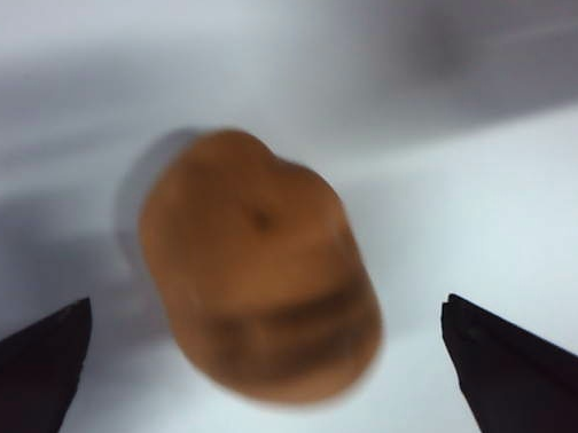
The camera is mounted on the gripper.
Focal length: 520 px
The left/right displacement of the potato near 257,264 relative to the tool tip is 0.004 m left.
Projected onto the approach axis, the distance from the fingertips to the potato near 257,264 comes to 0.031 m.
